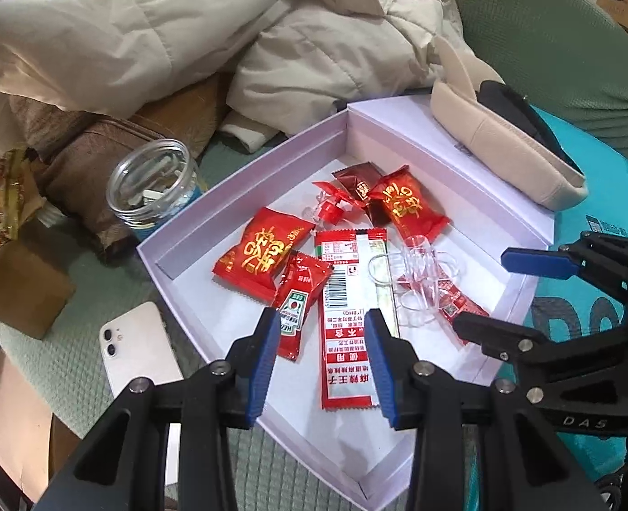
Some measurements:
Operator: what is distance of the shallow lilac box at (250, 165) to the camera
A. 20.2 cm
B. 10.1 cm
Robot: A.
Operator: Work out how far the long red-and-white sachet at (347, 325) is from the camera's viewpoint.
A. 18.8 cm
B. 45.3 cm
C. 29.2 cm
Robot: A.
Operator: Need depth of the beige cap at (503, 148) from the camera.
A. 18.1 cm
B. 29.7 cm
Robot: A.
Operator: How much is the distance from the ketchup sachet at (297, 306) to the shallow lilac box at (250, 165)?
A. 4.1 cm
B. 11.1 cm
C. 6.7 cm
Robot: B.
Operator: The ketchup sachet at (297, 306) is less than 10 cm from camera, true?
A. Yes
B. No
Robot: B.
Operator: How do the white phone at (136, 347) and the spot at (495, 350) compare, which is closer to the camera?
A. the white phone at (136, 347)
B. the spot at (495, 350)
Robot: B.
